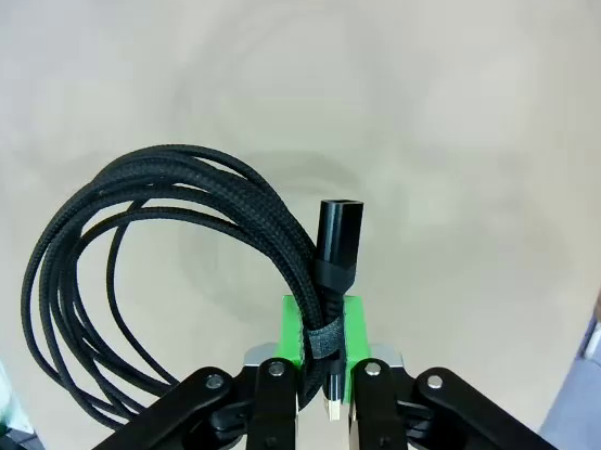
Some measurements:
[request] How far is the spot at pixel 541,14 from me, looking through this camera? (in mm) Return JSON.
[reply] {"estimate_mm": 219}
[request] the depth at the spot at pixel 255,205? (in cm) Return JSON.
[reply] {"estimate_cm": 12.8}
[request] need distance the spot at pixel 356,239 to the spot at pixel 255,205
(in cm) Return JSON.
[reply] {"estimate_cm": 3.7}
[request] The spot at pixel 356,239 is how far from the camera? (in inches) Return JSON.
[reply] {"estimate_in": 5.4}
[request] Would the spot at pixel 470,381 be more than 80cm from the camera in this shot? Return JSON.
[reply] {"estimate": false}
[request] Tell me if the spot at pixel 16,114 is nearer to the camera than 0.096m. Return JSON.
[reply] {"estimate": false}
